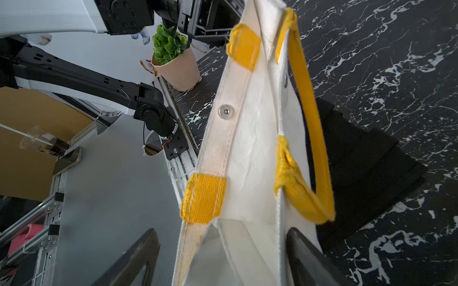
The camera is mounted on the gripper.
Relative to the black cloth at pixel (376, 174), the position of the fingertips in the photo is lower.
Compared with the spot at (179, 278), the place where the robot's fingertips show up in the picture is higher.
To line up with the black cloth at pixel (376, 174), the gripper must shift right.
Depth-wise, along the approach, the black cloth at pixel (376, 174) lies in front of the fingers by 7 inches.
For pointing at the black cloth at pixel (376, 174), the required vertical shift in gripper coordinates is down.
